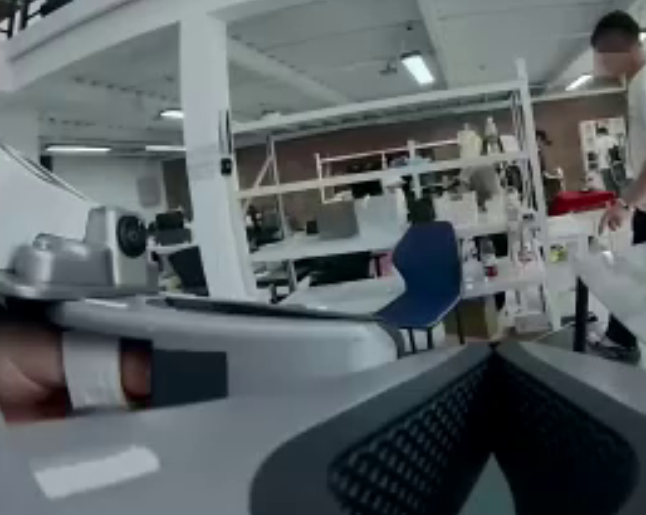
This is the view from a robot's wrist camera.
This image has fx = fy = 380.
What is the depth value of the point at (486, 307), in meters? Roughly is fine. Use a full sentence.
In this image, the depth of the point at (486, 307) is roughly 2.43 m.
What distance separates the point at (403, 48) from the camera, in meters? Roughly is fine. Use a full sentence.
From where the picture was taken, the point at (403, 48) is about 3.97 m away.
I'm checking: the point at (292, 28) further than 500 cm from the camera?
no
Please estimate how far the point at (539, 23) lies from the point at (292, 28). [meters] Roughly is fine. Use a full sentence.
A straight line from the point at (539, 23) to the point at (292, 28) would be 2.64 m long.
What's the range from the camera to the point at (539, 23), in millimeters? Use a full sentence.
The point at (539, 23) sits 3131 mm from the camera.
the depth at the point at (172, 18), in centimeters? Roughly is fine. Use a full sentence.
The point at (172, 18) sits 249 cm from the camera.
